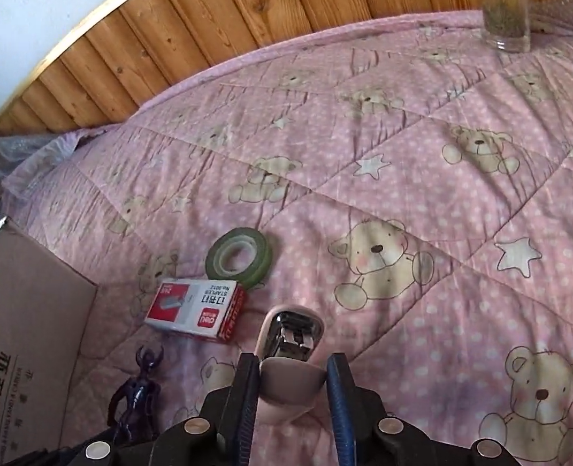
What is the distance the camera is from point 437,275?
6.61 inches

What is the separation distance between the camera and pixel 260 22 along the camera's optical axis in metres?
0.44

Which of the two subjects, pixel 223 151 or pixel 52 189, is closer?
pixel 223 151

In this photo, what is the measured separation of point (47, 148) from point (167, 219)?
1.890 feet

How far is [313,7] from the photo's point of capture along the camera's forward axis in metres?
0.41

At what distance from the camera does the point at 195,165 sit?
34.3 cm

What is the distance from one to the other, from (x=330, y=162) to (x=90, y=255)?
27.9 centimetres

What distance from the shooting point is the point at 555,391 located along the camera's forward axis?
10.4 centimetres

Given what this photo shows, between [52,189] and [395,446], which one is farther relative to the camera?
[52,189]

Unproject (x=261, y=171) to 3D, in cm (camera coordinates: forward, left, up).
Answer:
(28.8, 2.2, 5.5)

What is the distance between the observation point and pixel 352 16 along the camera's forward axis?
0.41 meters

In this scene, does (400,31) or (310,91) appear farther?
(400,31)

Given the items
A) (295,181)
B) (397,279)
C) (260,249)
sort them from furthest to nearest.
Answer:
(295,181), (260,249), (397,279)

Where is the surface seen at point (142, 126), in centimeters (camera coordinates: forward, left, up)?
(51.0, 24.5, 18.9)

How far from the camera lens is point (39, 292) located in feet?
0.72

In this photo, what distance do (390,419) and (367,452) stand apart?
0.01 metres

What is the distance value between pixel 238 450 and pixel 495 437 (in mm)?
120

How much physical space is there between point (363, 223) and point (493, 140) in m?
0.13

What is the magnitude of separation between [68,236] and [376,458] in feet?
1.53

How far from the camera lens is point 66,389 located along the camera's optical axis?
21.8cm

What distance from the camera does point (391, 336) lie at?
158mm

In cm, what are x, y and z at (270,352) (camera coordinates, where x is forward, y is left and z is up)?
(13.2, 0.7, -5.0)

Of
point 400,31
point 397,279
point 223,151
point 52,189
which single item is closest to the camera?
point 397,279
